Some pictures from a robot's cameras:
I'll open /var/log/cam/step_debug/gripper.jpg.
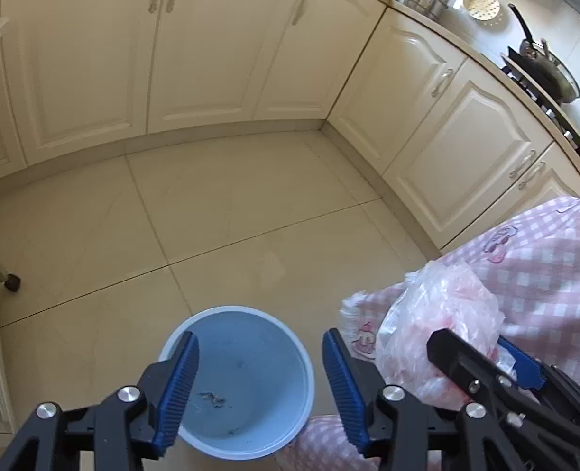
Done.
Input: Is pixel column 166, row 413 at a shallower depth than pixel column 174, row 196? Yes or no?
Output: yes
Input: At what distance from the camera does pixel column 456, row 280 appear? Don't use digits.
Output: fifteen centimetres
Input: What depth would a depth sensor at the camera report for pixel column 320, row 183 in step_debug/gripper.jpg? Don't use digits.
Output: one hundred eighteen centimetres
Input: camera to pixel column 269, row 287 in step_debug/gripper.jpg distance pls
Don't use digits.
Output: eighty-two centimetres
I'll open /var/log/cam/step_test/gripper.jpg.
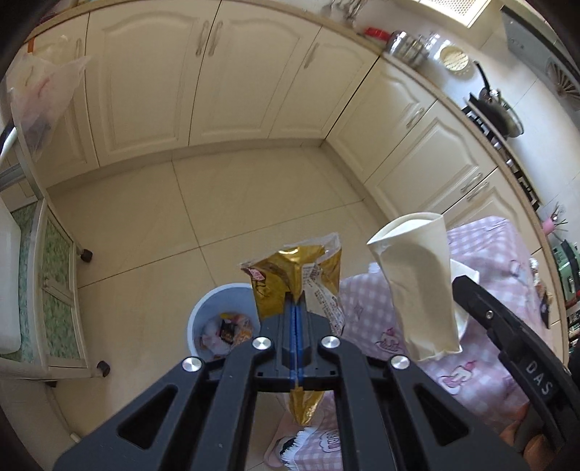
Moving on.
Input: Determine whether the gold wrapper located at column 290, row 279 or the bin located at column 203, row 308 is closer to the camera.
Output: the gold wrapper
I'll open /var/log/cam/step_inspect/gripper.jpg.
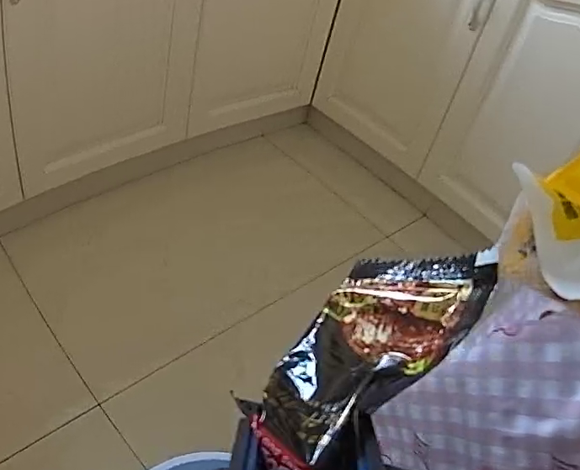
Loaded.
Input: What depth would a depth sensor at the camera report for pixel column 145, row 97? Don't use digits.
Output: one hundred nine centimetres
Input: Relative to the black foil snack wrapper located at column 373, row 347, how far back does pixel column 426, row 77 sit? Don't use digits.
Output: one hundred eight centimetres
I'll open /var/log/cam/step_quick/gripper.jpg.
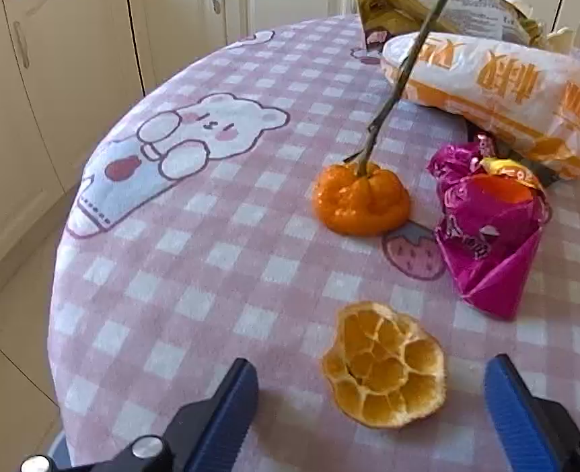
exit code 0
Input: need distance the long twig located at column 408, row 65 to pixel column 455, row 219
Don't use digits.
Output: six centimetres
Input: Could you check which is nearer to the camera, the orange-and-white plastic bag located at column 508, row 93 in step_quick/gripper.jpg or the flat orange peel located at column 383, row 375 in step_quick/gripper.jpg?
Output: the flat orange peel
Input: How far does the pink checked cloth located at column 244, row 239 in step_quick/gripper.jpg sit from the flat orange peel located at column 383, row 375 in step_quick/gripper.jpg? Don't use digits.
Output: eight centimetres
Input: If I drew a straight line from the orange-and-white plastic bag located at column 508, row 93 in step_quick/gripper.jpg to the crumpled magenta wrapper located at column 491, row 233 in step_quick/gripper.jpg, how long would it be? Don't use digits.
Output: seven centimetres
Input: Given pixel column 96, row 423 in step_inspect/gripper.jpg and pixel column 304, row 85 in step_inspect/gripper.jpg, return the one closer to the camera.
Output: pixel column 96, row 423 in step_inspect/gripper.jpg
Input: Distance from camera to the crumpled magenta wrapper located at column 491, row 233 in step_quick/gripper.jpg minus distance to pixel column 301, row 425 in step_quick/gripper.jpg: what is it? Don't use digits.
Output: two centimetres
